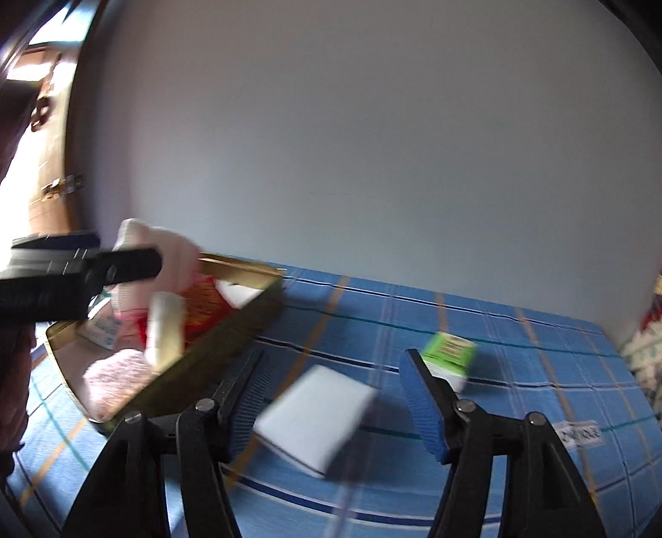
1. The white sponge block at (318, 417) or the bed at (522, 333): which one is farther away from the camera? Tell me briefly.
It would be the bed.
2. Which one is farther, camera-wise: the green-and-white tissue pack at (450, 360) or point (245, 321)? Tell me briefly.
The more distant is point (245, 321).
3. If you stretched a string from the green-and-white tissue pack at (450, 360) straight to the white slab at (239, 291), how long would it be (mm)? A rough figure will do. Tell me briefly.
Around 293 millimeters.
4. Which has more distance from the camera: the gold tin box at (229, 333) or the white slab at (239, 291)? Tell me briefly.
The white slab is further away.
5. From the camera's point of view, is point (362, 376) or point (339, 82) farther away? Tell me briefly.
It's point (339, 82).
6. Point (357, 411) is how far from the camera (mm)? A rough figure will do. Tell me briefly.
173 millimeters, roughly.
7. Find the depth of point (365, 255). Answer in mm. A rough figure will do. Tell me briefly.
Approximately 475 millimeters.
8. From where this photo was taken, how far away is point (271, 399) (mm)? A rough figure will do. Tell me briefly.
208 millimeters, roughly.
